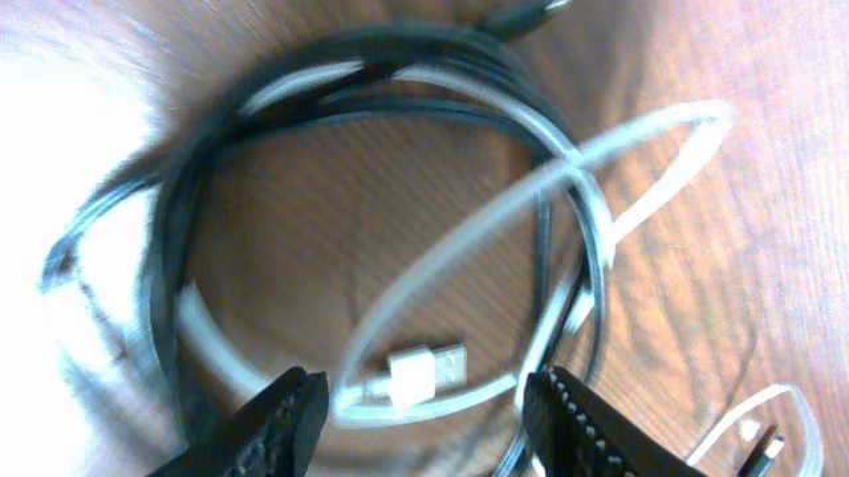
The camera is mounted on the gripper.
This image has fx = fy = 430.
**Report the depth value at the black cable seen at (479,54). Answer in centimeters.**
11.0 centimetres

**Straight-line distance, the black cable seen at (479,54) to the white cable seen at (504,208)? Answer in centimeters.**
4.4 centimetres

